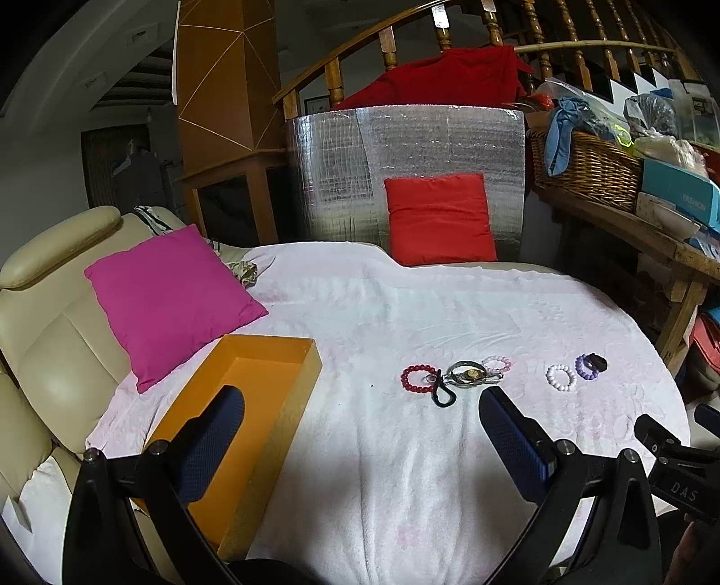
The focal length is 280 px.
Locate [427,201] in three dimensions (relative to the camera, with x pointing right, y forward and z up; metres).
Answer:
(0.269, 0.991, 0.416)

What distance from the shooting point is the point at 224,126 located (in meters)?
0.83

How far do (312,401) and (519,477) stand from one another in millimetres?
386

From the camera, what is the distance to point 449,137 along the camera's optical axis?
36.29 inches

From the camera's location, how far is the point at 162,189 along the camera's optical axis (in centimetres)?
335.6

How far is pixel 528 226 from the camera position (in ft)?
3.42

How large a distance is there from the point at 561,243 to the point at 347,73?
12.435 ft

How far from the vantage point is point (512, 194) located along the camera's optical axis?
97.9cm

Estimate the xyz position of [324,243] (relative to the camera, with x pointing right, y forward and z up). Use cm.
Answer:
(-11.3, 90.6, 21.8)

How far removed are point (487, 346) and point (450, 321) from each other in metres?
0.11

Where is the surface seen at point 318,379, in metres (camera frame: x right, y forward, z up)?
(-0.069, 0.462, -0.121)

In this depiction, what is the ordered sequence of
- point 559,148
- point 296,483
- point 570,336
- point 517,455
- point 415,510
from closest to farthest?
point 517,455, point 415,510, point 296,483, point 570,336, point 559,148

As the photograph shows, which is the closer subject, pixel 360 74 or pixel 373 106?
pixel 373 106

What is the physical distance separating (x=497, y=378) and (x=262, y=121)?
1.19 metres

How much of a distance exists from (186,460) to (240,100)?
1177 millimetres

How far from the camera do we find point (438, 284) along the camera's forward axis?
0.72 meters

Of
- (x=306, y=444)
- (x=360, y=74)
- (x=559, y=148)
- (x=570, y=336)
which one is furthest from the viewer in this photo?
(x=360, y=74)

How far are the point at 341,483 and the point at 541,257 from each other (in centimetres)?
129.5

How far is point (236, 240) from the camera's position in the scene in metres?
1.09

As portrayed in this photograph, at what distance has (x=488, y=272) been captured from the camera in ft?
2.49

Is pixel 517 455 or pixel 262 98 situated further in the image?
pixel 262 98

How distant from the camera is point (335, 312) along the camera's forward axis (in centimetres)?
65.5
